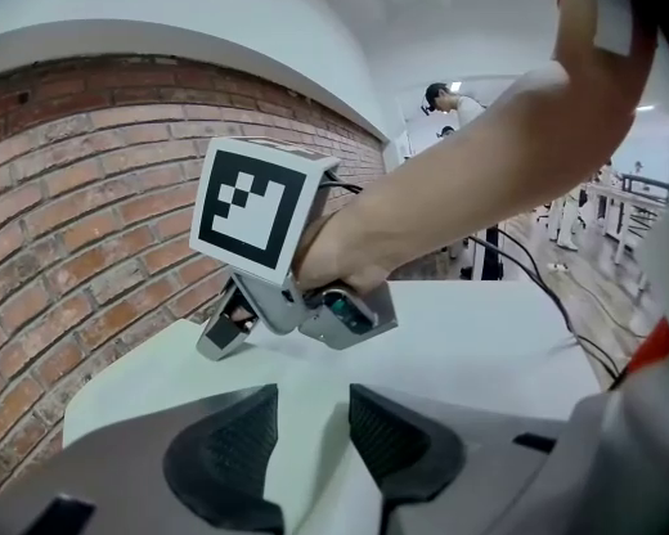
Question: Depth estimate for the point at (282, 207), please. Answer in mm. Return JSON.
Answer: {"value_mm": 94}

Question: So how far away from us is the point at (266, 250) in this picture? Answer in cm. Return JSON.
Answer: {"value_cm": 10.0}

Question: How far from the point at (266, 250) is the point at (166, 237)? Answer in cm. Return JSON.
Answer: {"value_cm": 42.6}

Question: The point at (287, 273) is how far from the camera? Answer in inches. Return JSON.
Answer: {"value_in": 4.1}

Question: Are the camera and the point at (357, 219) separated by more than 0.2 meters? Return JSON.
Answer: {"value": false}

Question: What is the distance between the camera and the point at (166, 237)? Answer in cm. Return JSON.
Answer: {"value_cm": 34.9}

